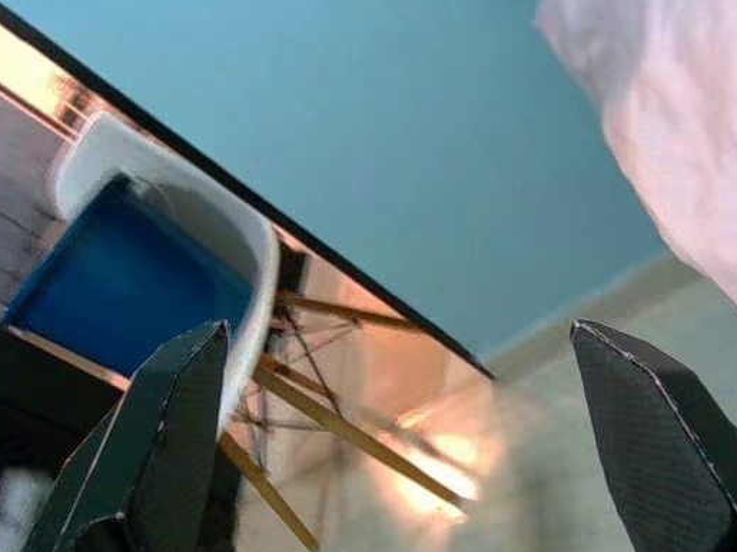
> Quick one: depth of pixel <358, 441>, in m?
0.963
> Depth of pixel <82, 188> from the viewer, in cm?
94.3
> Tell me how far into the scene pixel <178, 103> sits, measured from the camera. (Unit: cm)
69.4
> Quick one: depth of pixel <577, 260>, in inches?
34.1
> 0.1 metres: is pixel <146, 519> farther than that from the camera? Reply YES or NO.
NO.
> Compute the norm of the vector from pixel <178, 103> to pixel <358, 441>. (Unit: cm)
59.3
